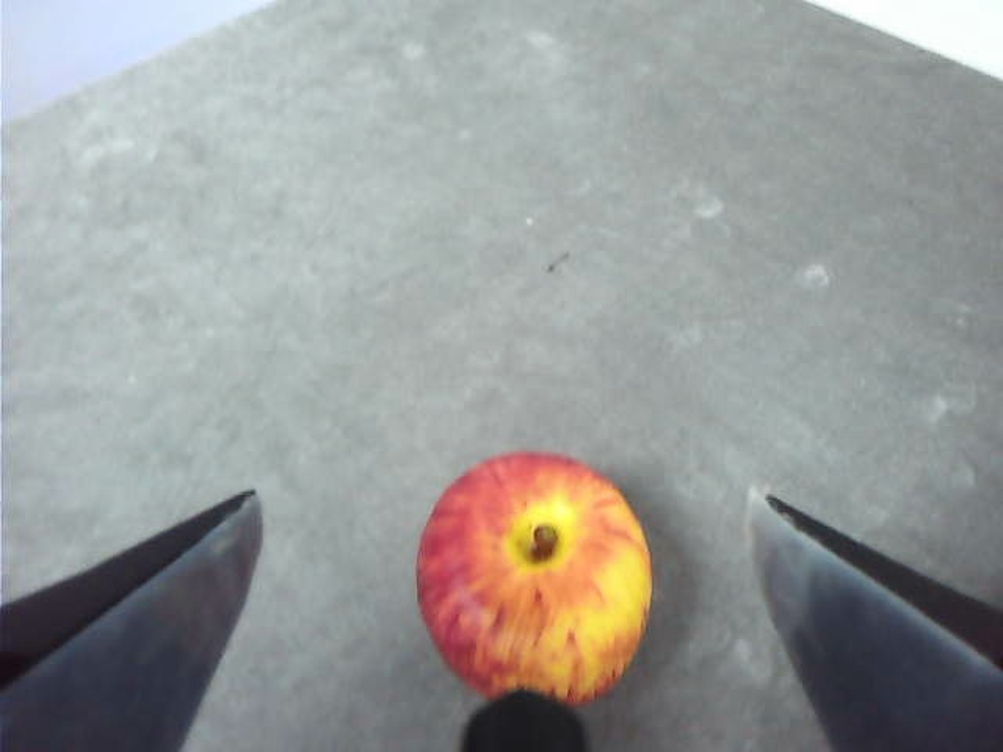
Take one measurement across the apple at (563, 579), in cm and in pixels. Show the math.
True span ≈ 6.7 cm
Endpoints: (418, 566), (650, 587)
Apparent span = √((650 − 418)² + (587 − 566)²) = 233 px
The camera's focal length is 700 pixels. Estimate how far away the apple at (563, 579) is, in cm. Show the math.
Distance = focal length × true span / apparent span = 700 × 6.7 / 233 = 20.1 cm
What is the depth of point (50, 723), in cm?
7.6
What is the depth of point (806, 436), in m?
0.279
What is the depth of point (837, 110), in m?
0.391
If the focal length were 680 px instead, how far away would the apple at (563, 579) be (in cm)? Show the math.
Distance = focal length × true span / apparent span = 680 × 6.7 / 233 = 19.6 cm
